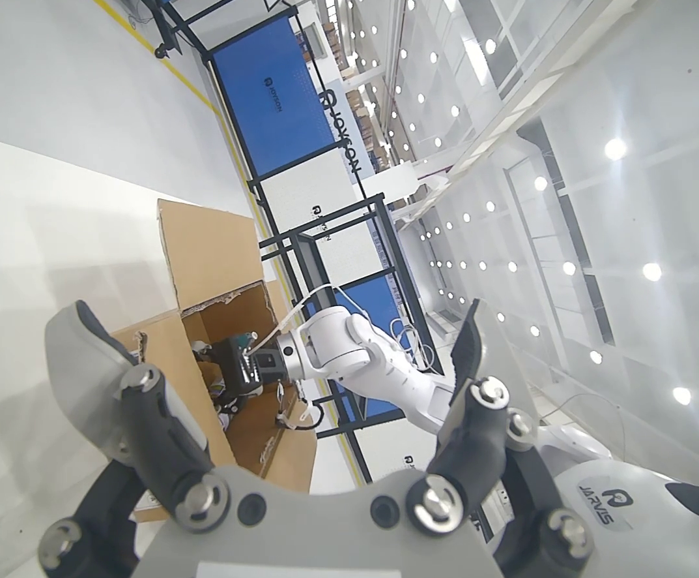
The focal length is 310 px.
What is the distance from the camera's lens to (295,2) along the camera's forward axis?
3038 mm

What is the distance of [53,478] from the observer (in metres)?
0.262

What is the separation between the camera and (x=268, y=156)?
3.221 m

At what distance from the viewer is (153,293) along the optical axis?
19.80 inches

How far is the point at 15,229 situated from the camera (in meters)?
0.300

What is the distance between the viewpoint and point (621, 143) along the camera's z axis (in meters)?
3.894

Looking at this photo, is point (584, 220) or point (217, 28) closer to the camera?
point (217, 28)

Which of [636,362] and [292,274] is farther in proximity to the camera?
[636,362]

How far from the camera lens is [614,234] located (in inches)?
169.98

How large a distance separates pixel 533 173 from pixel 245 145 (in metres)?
4.272

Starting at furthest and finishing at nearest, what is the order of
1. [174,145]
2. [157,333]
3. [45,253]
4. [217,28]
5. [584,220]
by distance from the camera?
[584,220] → [217,28] → [174,145] → [45,253] → [157,333]

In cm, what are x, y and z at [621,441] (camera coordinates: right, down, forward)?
(403.3, 225.8, 467.2)

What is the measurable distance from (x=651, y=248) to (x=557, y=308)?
1608mm

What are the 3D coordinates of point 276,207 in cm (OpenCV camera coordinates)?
(-77.5, -86.3, 326.2)

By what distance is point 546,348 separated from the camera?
18.932ft

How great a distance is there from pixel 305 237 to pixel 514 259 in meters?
5.439

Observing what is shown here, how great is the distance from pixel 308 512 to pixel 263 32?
4242 millimetres

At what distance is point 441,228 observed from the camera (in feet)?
21.360

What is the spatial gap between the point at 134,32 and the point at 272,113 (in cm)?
142.7

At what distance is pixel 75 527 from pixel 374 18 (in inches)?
255.26

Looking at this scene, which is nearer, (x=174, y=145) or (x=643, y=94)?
(x=174, y=145)

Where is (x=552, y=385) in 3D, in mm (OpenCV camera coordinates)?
(3549, 1683, 5651)

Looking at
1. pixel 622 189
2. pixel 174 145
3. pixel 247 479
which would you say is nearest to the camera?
pixel 247 479
